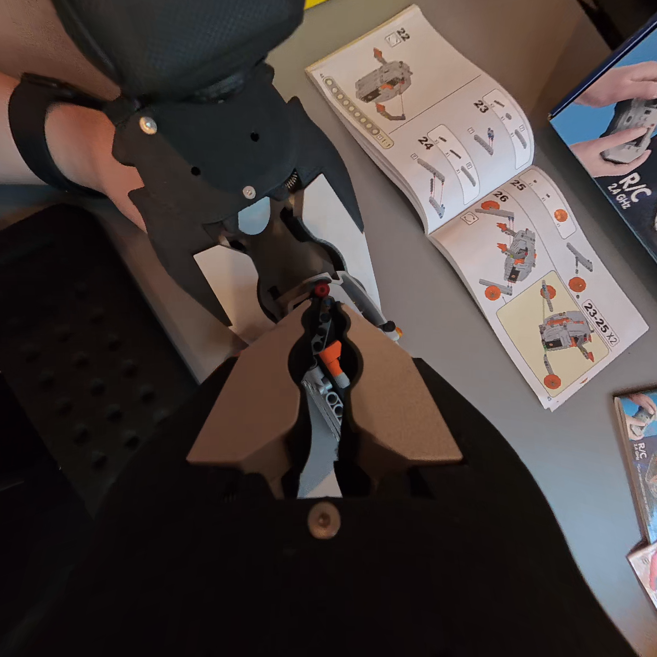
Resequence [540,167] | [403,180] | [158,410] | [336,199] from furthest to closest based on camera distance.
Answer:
[540,167] → [403,180] → [158,410] → [336,199]

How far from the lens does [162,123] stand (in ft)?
0.362

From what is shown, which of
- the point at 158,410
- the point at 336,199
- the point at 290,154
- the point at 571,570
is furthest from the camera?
the point at 158,410

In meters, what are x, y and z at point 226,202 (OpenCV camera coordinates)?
(-0.047, -0.058, 0.127)

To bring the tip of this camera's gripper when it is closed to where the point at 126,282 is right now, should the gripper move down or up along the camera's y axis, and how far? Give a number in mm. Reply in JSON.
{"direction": "up", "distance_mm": 21}

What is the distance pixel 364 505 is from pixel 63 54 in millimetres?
382

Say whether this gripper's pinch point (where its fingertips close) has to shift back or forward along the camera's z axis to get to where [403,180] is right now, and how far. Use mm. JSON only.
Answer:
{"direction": "forward", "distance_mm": 70}

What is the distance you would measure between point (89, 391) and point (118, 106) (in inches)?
6.81

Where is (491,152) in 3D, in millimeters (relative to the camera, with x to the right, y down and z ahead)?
(138, -148, 232)

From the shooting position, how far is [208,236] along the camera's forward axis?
132mm

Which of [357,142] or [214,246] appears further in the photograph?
[357,142]

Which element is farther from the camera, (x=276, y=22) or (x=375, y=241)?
(x=375, y=241)

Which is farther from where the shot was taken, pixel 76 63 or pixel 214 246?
pixel 76 63

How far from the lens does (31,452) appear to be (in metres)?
0.199

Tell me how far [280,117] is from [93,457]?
9.22 inches

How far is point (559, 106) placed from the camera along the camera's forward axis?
0.228 m

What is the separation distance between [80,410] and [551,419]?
1.190 feet

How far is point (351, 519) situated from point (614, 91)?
335mm

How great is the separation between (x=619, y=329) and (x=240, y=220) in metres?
0.331

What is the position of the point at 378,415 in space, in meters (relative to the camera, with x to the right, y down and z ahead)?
(0.014, 0.024, 0.075)

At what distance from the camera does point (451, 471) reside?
6.2 centimetres

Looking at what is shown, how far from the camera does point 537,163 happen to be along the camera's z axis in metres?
0.257

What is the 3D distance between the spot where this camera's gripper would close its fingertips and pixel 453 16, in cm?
32.6

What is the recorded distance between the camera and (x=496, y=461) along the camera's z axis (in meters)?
0.064

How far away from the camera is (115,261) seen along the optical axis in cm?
20.6

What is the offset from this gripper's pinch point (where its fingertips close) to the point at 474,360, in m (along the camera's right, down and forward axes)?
(0.126, 0.040, 0.083)

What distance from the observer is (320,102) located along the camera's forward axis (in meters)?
0.243
